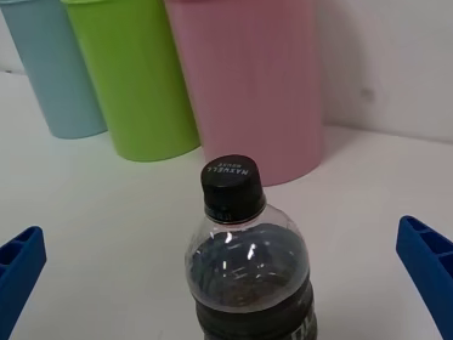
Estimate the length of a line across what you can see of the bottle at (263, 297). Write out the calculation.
Physical span: about 6.5 cm
Edge pixels: (196, 316), (311, 285)
Span in the image = sqrt((311 - 196)^2 + (316 - 285)^2) = 119 px
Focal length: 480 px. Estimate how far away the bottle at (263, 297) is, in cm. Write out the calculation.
Depth = focal length * physical span / span in the image = 480 * 6.5 / 119 = 26.2 cm
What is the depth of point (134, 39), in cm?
55.6
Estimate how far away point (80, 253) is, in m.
0.49
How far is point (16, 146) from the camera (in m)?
0.75
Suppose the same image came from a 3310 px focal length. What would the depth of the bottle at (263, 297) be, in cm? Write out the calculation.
Depth = focal length * physical span / span in the image = 3310 * 6.5 / 119 = 180.8 cm
